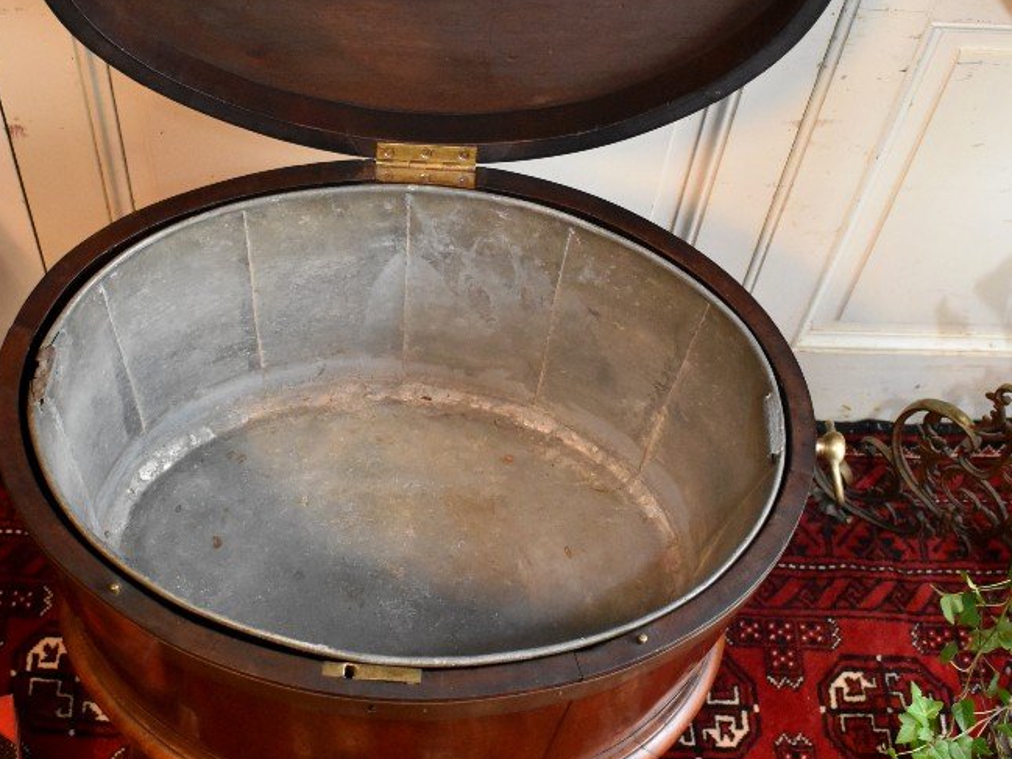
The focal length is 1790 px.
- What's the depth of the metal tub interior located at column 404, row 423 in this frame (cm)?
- 152.9 centimeters
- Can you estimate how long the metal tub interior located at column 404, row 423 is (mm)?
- 613 millimeters
